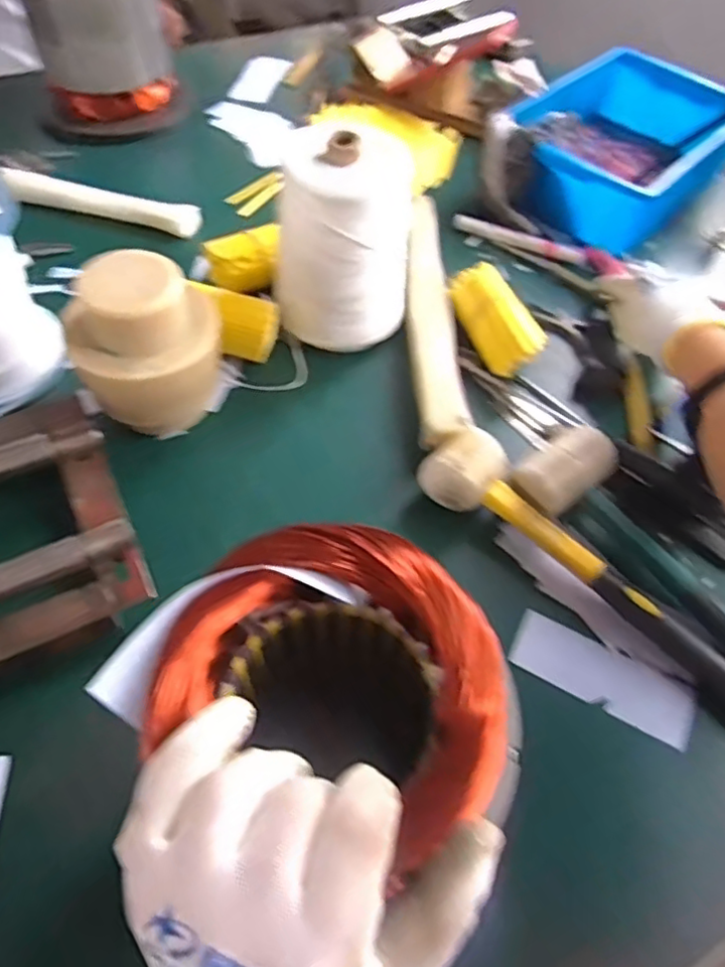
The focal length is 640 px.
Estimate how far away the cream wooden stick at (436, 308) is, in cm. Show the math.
Edges: (416, 197), (447, 437)
True size ≈ 22.9 cm
Apparent size = √((447 - 416)² + (437 - 197)²) = 242 px
Distance = focal length × true size / apparent size = 640 × 22.9 / 242 = 60.6 cm
